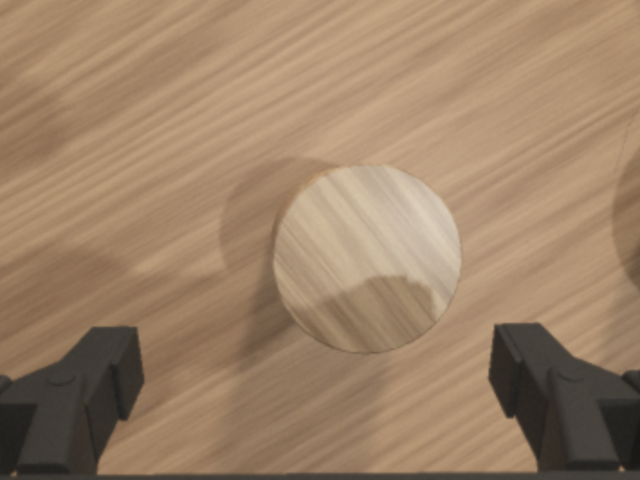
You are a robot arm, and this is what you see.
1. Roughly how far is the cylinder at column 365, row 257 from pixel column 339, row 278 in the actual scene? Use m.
~0.010 meters
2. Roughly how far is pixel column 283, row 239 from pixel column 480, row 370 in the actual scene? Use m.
~0.123 meters
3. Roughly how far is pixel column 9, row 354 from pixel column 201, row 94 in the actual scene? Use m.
~0.130 meters
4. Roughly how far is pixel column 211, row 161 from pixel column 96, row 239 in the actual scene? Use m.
~0.056 meters
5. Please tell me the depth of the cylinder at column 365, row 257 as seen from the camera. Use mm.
~184 millimeters
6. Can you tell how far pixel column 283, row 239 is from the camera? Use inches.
~7.1 inches
